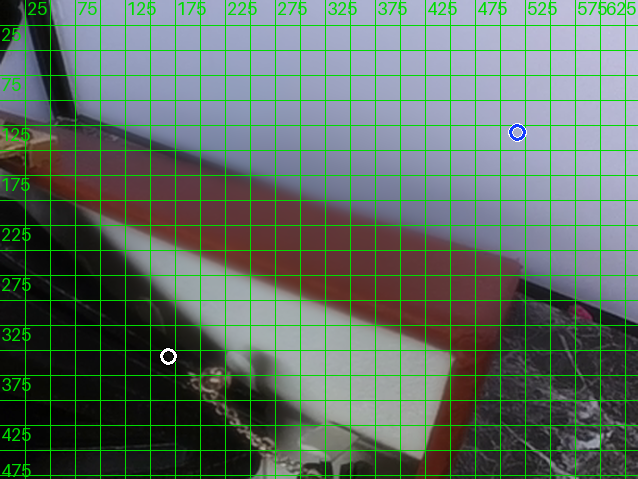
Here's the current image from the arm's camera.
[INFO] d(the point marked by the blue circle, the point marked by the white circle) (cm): 31
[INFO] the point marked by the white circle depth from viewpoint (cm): 10
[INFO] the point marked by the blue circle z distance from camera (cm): 34
